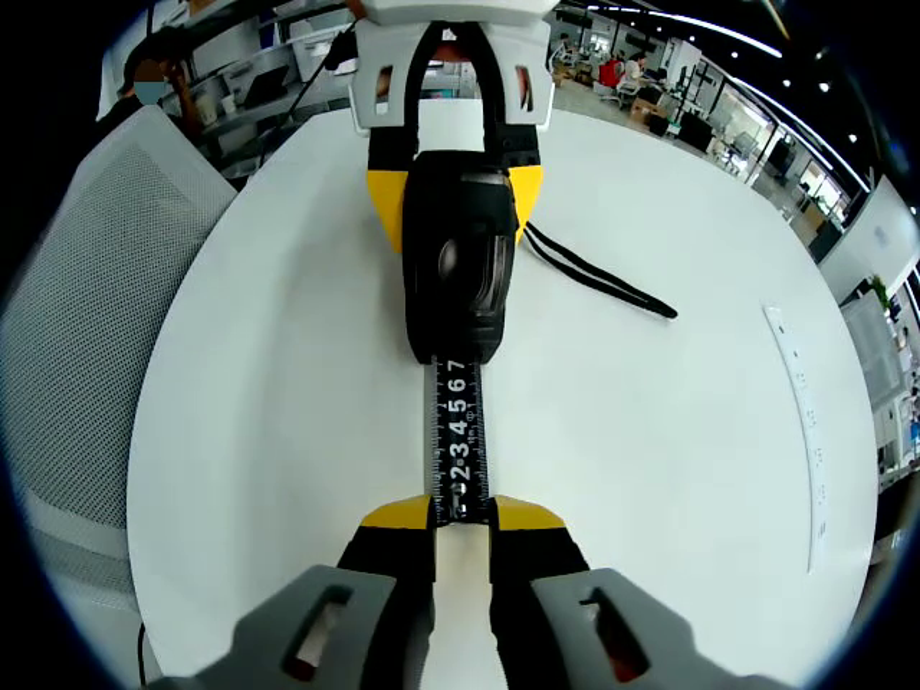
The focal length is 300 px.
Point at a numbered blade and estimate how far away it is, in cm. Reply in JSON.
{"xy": [457, 427], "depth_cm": 12.1}
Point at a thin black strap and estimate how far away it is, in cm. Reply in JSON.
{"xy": [611, 286], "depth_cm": 18.3}
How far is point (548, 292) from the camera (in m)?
0.181
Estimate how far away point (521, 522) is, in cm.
8.3
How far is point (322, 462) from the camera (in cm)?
12.8
